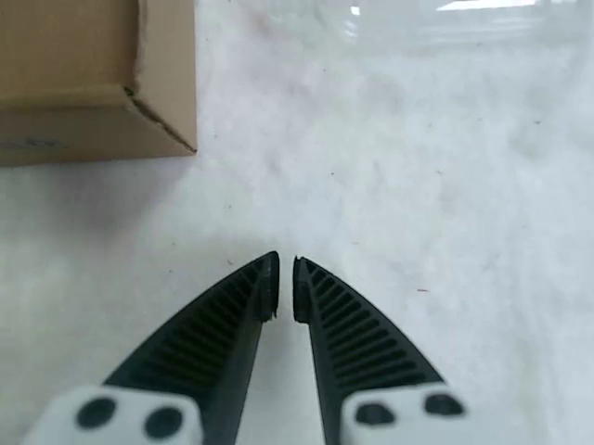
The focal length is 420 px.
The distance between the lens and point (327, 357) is 9.7 centimeters.
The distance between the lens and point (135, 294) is 16.9 centimeters.
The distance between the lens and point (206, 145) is 17.8 centimeters.
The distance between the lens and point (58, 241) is 17.4 centimeters.
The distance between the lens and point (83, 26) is 14.9 centimeters.
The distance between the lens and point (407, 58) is 18.2 centimeters.
